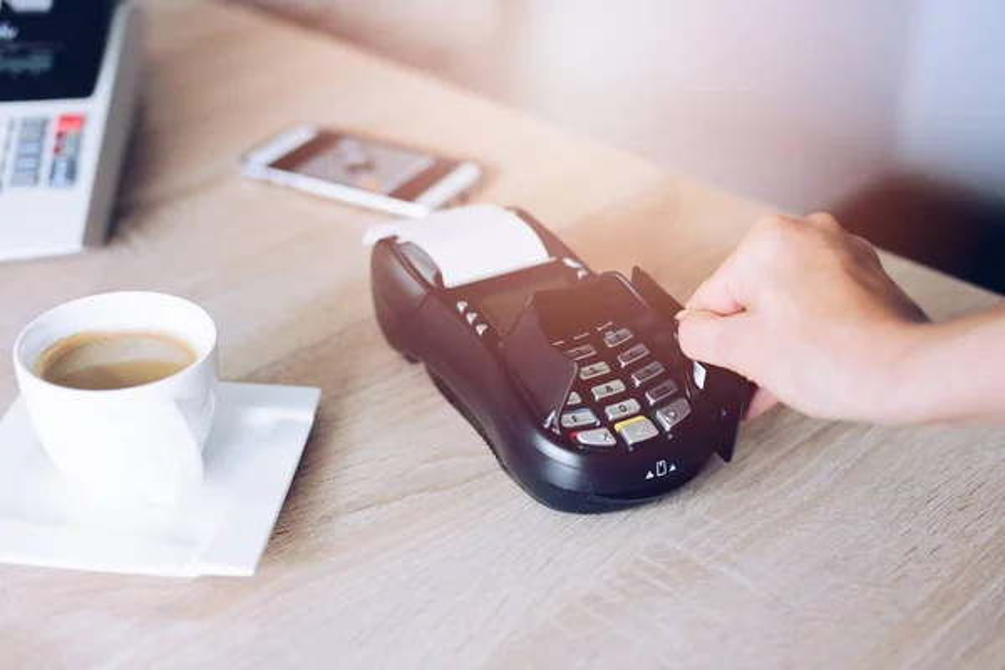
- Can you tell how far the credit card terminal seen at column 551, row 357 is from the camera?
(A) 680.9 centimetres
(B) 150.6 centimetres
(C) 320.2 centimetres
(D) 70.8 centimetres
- (D) 70.8 centimetres
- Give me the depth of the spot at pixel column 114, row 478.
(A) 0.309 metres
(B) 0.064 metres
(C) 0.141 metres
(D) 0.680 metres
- (D) 0.680 metres
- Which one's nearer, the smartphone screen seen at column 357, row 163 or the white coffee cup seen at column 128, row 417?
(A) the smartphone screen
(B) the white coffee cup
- (B) the white coffee cup
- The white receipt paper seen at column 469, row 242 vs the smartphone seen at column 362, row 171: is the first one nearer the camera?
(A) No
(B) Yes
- (B) Yes
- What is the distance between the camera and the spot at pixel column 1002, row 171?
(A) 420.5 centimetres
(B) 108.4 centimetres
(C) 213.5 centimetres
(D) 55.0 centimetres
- (B) 108.4 centimetres
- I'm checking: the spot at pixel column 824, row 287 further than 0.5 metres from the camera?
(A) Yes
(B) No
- (A) Yes
